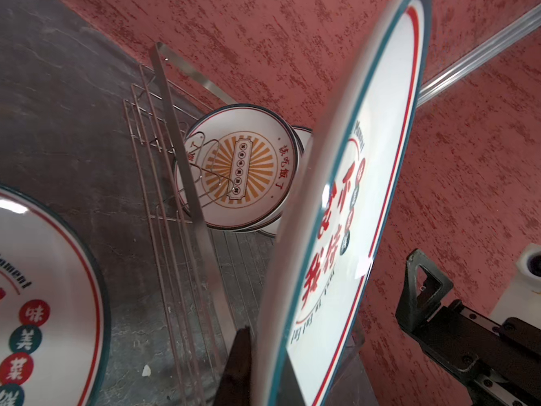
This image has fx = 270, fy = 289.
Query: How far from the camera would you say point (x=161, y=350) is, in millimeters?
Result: 271 mm.
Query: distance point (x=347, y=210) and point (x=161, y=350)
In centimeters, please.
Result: 22.9 cm.
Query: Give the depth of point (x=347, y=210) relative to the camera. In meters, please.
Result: 0.157 m.
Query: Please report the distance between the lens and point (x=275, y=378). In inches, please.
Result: 2.7 in.
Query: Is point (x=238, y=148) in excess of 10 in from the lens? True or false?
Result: True.
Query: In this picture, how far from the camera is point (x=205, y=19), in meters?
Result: 0.492 m.
